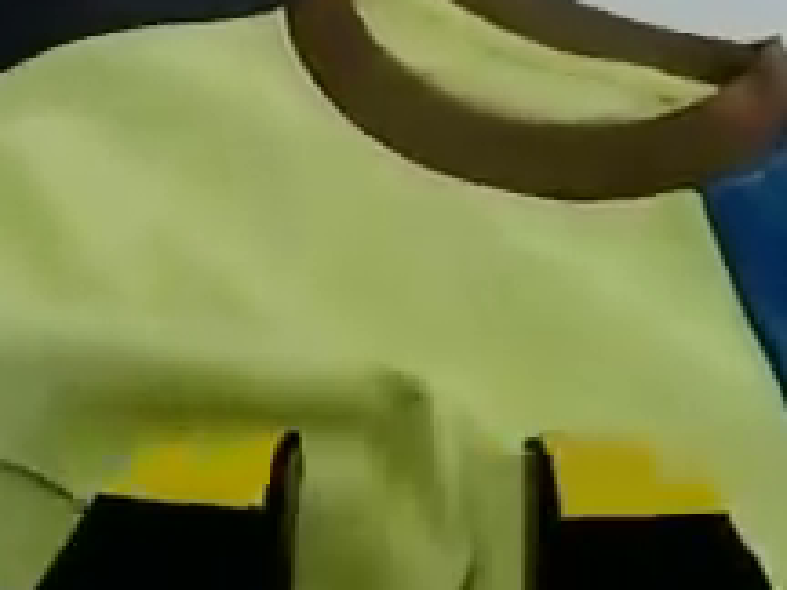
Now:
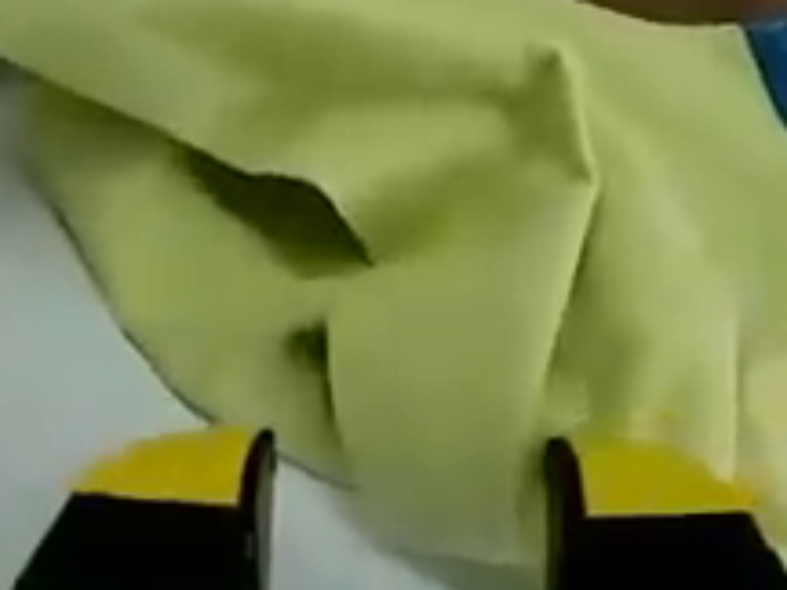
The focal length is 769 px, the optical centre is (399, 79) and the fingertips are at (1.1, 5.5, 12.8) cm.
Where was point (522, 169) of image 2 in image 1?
[386, 523]
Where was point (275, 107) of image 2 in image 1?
[102, 406]
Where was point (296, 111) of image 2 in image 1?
[126, 415]
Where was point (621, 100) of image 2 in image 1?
[521, 343]
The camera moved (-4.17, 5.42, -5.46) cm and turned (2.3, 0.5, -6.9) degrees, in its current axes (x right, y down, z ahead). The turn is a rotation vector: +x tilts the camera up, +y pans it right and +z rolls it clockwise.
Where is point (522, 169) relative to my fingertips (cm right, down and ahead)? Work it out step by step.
Same point in image 1: (386, 523)
Lens distortion: too large to triangulate
Depth ≈ 15.5 cm
Right of the camera = (x - centre x) × depth / focal length = (522 - 399) × 15.5 / 769 = 2.5 cm
Down from the camera = (y - centre y) × depth / focal length = (169 - 79) × 15.5 / 769 = 1.8 cm
Offset = (right, down, depth) - fingertips = (2.5, 1.8, 15.5) - (1.1, 5.5, 12.8) = (1.4, -3.7, 2.7) cm
Is that point where the fingertips would close? no
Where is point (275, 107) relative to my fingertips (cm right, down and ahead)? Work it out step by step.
Same point in image 1: (102, 406)
Lens distortion: too large to triangulate
Depth ≈ 17.0 cm
Right of the camera = (x - centre x) × depth / focal length = (275 - 399) × 17.0 / 769 = -2.7 cm
Down from the camera = (y - centre y) × depth / focal length = (107 - 79) × 17.0 / 769 = 0.6 cm
Offset = (right, down, depth) - fingertips = (-2.7, 0.6, 17.0) - (1.1, 5.5, 12.8) = (-3.8, -4.9, 4.2) cm
Is that point where the fingertips would close? no
